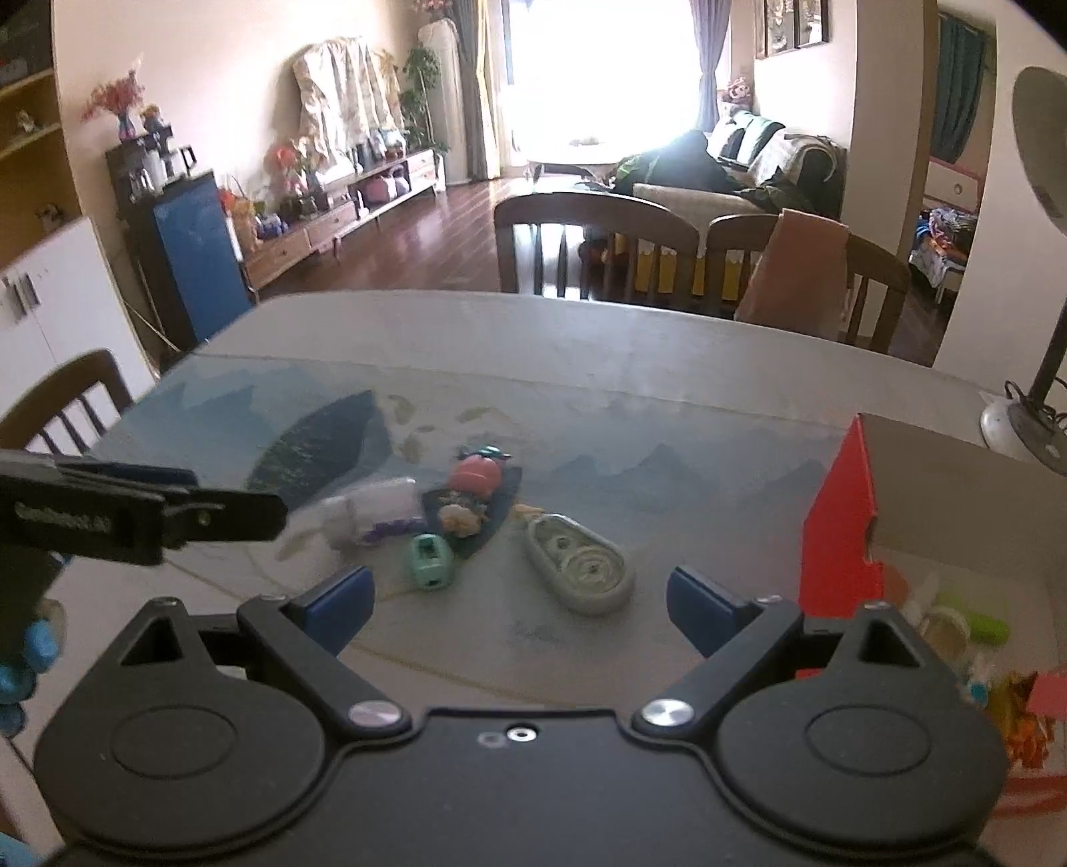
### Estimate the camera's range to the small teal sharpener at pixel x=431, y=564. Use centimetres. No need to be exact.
30

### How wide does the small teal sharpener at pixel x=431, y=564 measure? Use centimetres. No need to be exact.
3

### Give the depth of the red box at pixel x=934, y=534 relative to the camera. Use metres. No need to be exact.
0.27

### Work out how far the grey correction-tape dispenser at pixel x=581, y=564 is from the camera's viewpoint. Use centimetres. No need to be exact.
30

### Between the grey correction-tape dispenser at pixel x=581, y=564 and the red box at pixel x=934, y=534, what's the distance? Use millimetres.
265

